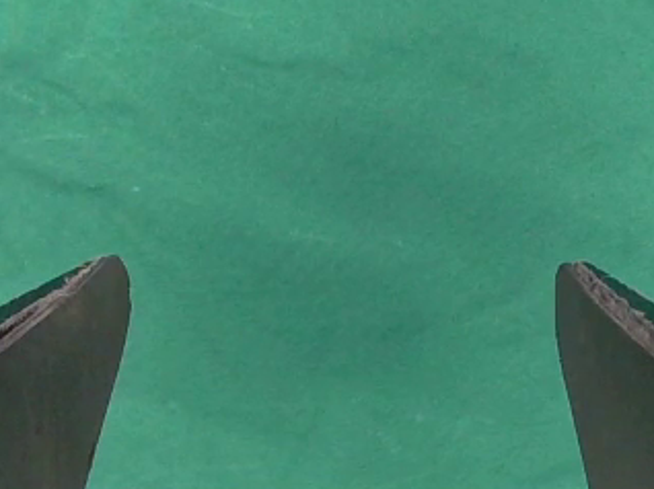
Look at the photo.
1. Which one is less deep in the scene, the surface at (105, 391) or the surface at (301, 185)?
The surface at (105, 391)
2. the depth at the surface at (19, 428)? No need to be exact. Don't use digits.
Eleven centimetres
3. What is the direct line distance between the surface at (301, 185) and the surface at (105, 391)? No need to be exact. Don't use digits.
Fifteen centimetres
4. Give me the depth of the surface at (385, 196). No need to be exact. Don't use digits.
Twenty-eight centimetres
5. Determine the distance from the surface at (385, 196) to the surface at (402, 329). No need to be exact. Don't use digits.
Five centimetres
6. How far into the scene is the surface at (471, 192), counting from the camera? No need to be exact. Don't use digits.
Twenty-eight centimetres
